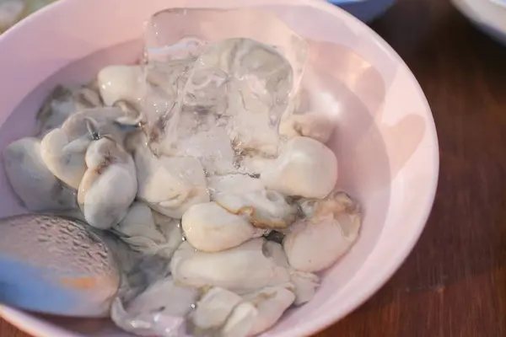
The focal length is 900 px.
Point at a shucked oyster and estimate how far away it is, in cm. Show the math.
Location: (228, 268)
Edges: (170, 264), (287, 272)
Size in pixels = sqrt((287 - 170)**2 + (272 - 264)**2) = 117 px
Real size ~ 5.0 cm
Depth = focal length * real size / size in pixels = 900 * 5.0 / 117 = 38.5 cm
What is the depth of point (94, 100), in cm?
45.1
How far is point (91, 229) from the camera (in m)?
0.394
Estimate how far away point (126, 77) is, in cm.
44.9
